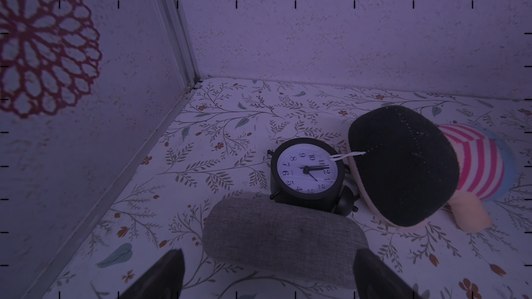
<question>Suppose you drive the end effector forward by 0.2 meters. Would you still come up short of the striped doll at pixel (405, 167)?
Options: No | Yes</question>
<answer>No</answer>
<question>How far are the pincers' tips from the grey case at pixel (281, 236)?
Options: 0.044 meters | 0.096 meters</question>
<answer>0.096 meters</answer>
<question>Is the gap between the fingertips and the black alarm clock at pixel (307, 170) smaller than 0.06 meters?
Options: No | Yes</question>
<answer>No</answer>
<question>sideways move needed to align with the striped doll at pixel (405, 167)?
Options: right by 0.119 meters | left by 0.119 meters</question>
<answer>right by 0.119 meters</answer>
